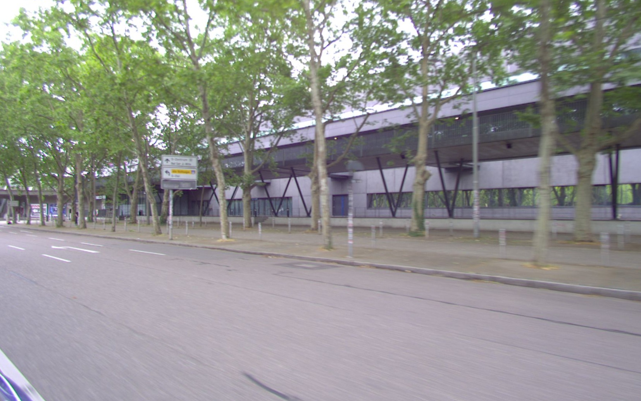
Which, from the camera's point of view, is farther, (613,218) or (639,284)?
(613,218)

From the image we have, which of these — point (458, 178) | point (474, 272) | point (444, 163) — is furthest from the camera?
point (444, 163)

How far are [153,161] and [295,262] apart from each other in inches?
1591

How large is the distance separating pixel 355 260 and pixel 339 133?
33441 mm

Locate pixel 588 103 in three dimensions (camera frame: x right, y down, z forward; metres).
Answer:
(10.33, -3.64, 14.89)

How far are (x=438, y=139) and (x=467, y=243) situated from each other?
10.7 m

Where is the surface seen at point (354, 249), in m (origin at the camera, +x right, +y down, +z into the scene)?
(1.37, 1.90, 15.46)

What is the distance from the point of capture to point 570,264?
34.9 feet

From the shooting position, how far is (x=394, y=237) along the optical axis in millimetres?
20599

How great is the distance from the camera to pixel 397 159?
31.5 meters

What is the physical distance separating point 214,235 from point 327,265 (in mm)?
15756

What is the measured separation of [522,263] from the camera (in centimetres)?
1084

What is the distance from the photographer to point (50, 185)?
67.6 m

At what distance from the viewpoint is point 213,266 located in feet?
36.8

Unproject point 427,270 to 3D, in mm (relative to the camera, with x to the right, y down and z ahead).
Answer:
(2863, 1818, 10284)

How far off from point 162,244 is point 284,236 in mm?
7015

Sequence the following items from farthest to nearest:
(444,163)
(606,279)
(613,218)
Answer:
(444,163), (613,218), (606,279)

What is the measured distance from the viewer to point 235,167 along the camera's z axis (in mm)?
41333

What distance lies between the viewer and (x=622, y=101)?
1647 cm

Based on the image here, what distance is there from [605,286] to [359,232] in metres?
17.6

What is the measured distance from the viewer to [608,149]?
15.9m

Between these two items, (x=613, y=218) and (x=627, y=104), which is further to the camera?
(x=613, y=218)

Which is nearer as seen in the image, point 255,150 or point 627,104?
point 627,104
